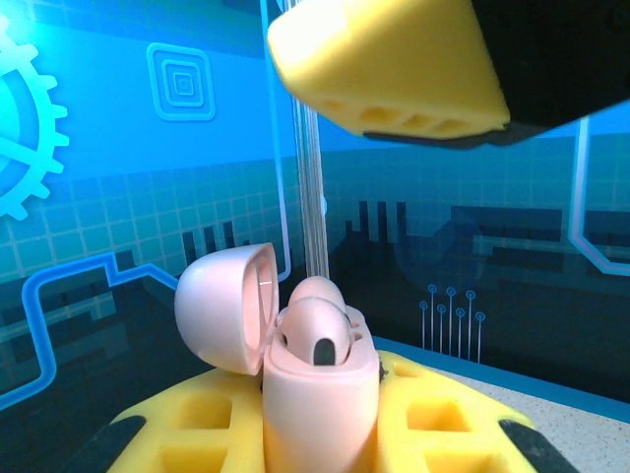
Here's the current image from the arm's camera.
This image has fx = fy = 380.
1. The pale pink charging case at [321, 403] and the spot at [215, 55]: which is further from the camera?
The spot at [215, 55]
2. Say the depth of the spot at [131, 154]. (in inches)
22.3 inches
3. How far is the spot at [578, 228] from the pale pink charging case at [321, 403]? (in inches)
26.0 inches
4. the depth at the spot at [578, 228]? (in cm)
58.0 centimetres
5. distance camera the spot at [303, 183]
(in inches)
33.5 inches
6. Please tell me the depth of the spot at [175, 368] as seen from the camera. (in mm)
645 millimetres
